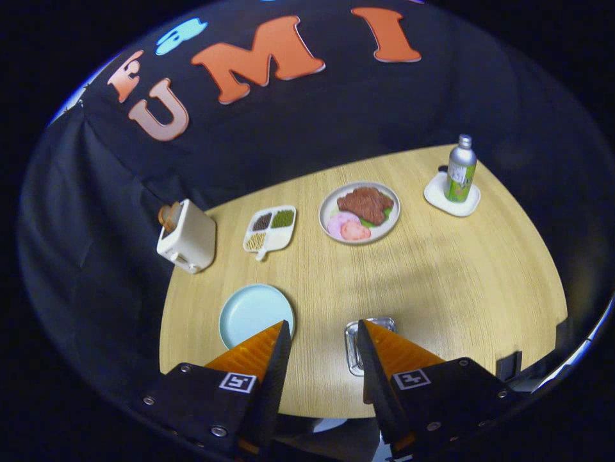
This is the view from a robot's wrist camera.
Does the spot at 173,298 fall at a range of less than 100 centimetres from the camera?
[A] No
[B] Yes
B
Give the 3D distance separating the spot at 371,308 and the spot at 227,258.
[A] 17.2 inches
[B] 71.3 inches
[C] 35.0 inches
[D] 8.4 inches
A
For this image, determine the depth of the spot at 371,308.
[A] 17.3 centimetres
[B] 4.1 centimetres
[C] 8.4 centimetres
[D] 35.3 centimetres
D
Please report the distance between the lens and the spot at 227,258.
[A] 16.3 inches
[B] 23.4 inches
B
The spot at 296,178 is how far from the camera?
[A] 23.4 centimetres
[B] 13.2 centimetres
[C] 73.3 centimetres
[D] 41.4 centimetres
C
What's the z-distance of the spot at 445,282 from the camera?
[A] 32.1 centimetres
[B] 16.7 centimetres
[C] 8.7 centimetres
A
